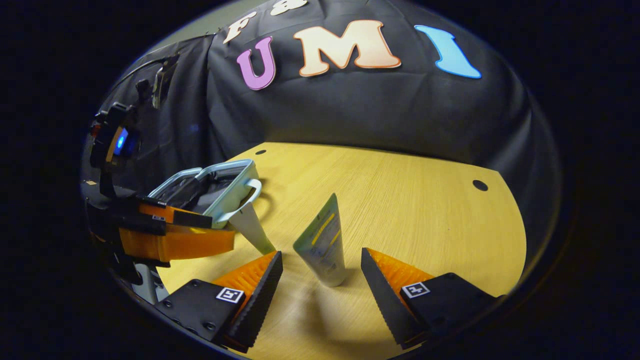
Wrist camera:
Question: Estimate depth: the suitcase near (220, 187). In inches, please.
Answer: 16.9

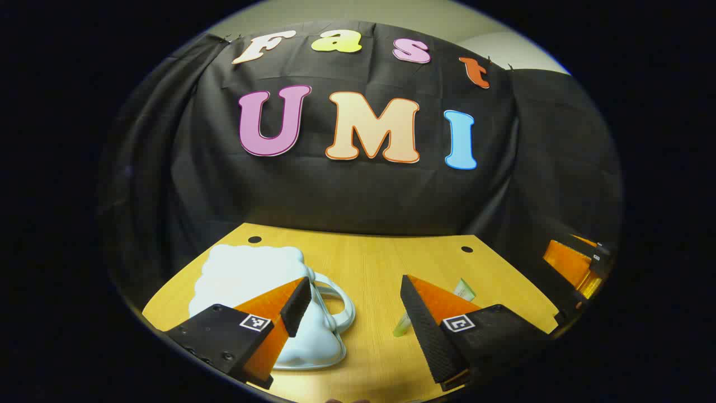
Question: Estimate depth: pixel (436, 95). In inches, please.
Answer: 21.6

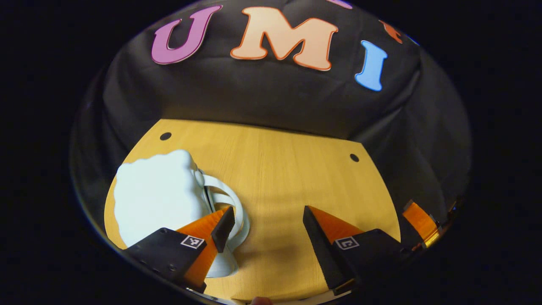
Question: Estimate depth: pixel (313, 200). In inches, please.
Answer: 14.2

